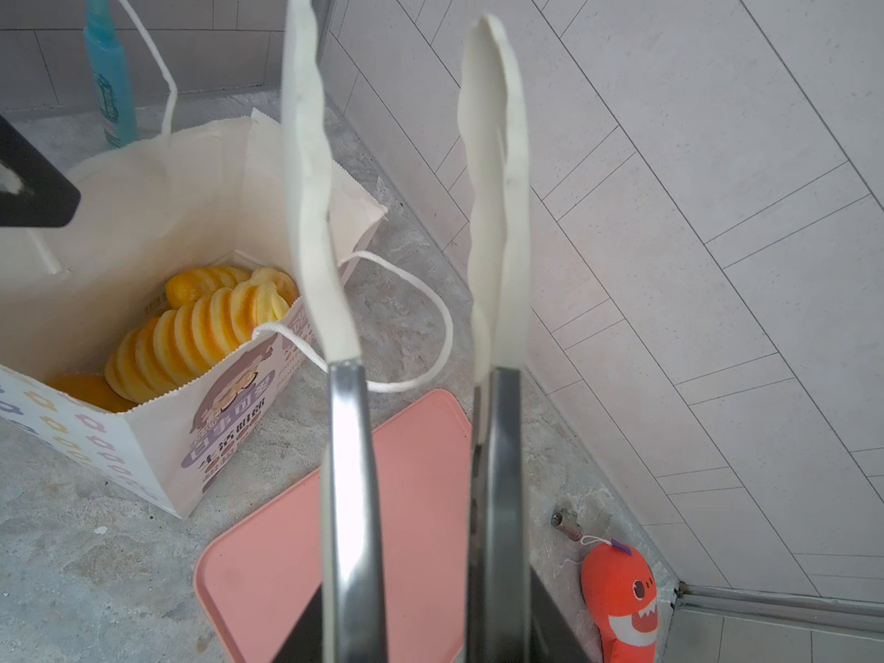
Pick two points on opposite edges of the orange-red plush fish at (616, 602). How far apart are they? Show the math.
Actual size ~ 9.5 cm
Edge pixels: (585, 603), (654, 601)
Size in the image = sqrt((654 - 585)**2 + (603 - 601)**2) = 69 px
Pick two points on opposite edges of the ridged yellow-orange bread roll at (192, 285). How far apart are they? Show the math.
Actual size ~ 6.7 cm
Edge pixels: (166, 295), (237, 268)
Size in the image = sqrt((237 - 166)**2 + (295 - 268)**2) = 76 px
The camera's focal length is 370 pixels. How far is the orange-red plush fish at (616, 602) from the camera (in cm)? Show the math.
Depth = focal length * actual size / size in the image = 370 * 9.5 / 69 = 50.9 cm
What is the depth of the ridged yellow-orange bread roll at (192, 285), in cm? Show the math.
Depth = focal length * actual size / size in the image = 370 * 6.7 / 76 = 32.6 cm
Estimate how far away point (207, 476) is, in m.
0.348
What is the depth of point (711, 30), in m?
0.380
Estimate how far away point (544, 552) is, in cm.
58.3
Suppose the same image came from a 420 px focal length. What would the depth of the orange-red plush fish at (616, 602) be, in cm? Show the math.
Depth = focal length * actual size / size in the image = 420 * 9.5 / 69 = 57.8 cm
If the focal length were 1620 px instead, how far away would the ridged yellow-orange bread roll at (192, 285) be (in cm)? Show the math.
Depth = focal length * actual size / size in the image = 1620 * 6.7 / 76 = 142.8 cm
